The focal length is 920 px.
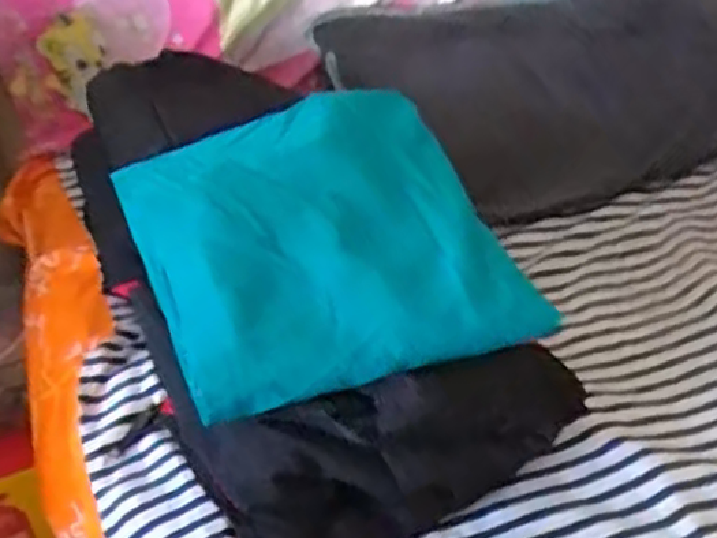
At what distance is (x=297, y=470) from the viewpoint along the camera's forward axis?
0.626 m

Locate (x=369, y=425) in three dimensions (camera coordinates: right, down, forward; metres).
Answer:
(0.007, 0.107, 0.625)

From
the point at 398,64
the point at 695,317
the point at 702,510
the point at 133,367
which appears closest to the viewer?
the point at 702,510

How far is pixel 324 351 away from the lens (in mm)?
631

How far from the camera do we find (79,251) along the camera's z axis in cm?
92.8

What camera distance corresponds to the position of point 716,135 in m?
1.072

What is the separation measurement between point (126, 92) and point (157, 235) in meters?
0.300

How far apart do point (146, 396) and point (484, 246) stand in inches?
12.22

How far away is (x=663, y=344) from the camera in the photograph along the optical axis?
0.849m

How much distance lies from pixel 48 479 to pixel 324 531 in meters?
0.357

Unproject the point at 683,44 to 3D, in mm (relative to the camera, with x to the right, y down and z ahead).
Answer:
(394, -273, 1123)

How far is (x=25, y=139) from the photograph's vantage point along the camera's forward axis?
121.1 centimetres

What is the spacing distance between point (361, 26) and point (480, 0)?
0.176 metres

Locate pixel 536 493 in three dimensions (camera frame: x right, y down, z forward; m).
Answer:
(0.134, 0.169, 0.695)

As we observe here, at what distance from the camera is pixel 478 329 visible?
64.1 cm

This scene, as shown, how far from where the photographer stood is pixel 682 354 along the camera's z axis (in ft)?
2.745

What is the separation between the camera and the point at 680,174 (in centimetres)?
106.0

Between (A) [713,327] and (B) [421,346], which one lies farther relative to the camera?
(A) [713,327]

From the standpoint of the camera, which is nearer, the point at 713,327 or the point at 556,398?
the point at 556,398

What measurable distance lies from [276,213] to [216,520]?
240 mm

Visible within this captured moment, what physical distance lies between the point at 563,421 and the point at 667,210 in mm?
431

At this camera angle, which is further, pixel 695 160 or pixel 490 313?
pixel 695 160

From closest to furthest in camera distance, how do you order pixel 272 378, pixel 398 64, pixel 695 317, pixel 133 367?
1. pixel 272 378
2. pixel 133 367
3. pixel 695 317
4. pixel 398 64
